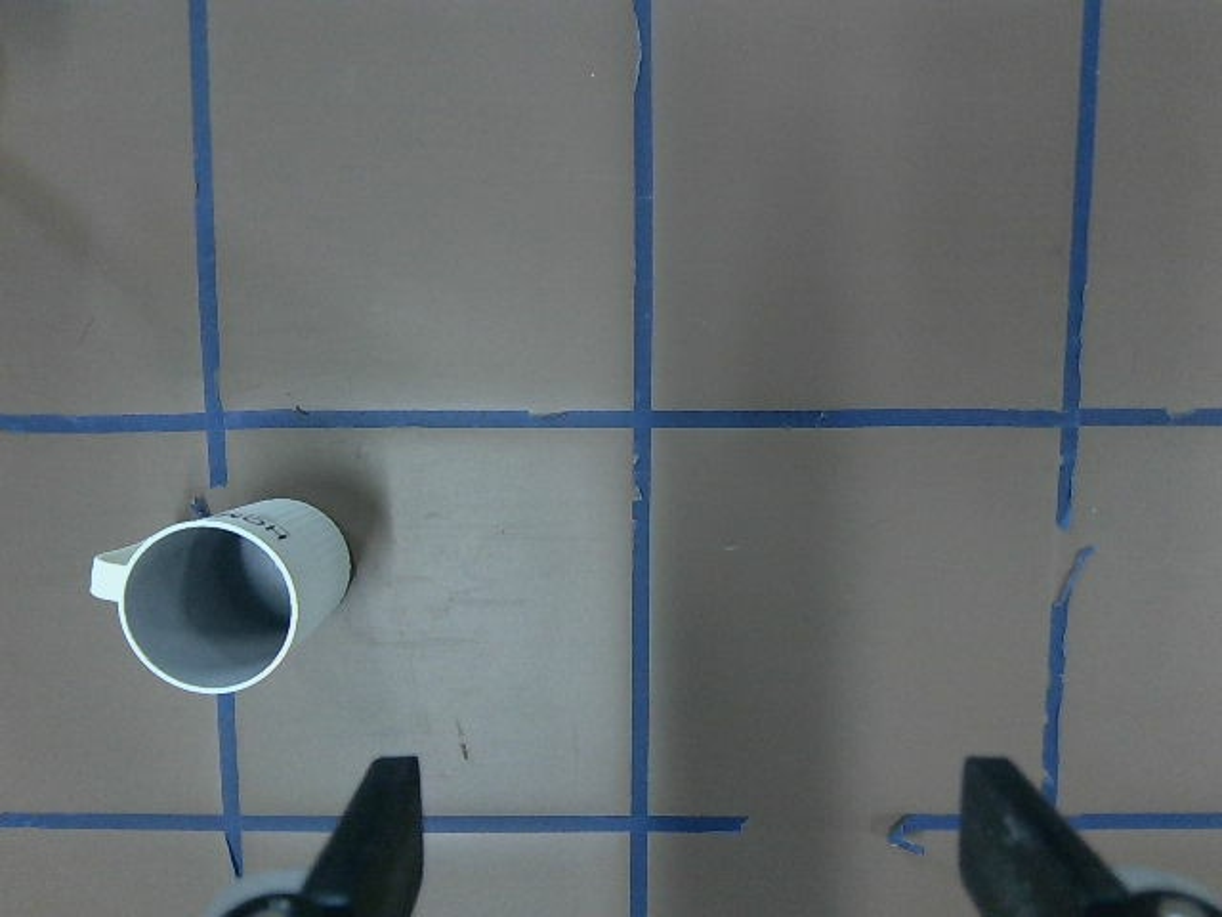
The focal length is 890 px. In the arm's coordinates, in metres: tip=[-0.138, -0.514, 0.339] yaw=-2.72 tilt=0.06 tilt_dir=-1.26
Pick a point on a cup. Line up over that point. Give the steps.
Cup: at (218, 593)
Spot straight below the gripper: (639, 530)
Gap right in the picture ≈ -0.237 m
Gap up in the picture ≈ -0.028 m
Picture right, in the arm's axes = (cos(yaw), sin(yaw)) = (cos(-2.72), sin(-2.72)) = (-0.912, -0.409)
Picture up, in the arm's axes = (-sin(yaw), cos(yaw)) = (0.409, -0.912)
Move = gap right × picture right + gap up × picture up = -0.237 × (-0.912, -0.409) + (-0.028) × (0.409, -0.912) = (0.205, 0.122) m
Target = tip + move = (-0.138, -0.514) + (0.205, 0.122) = (0.067, -0.392) m
Distance to move = √(0.205² + 0.122²) = 0.239 m
Lined up to begin with (within 0.02 m)? 0.239 ≥ 0.02, so no
